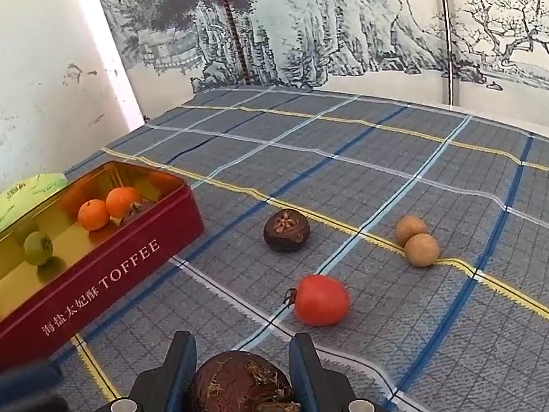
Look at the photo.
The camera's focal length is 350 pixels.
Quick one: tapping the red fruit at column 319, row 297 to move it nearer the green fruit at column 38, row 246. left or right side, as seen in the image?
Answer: Right.
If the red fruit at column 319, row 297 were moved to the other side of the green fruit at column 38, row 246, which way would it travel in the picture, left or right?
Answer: Left.
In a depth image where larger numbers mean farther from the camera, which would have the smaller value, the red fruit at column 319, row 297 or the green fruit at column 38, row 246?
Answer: The red fruit.
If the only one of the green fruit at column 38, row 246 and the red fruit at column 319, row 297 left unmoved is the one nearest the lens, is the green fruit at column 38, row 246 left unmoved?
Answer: No.
